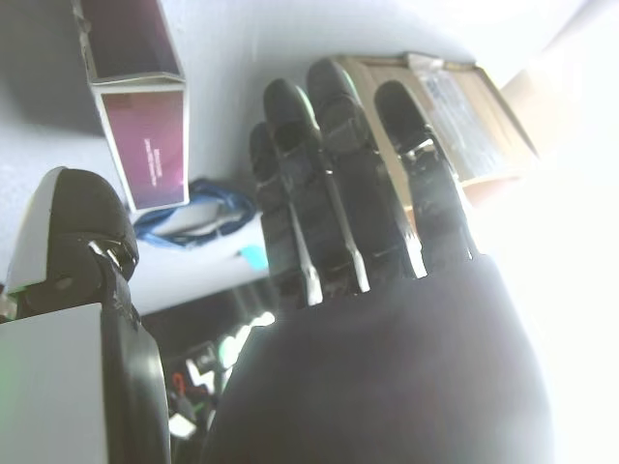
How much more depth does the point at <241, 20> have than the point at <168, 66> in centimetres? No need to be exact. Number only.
5

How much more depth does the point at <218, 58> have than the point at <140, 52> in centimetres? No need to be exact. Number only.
7

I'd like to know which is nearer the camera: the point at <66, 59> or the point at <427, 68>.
point at <66, 59>

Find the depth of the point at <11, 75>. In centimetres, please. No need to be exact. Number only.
17

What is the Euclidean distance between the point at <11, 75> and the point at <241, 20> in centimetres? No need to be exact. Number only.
13

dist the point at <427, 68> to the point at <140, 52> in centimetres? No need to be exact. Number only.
24

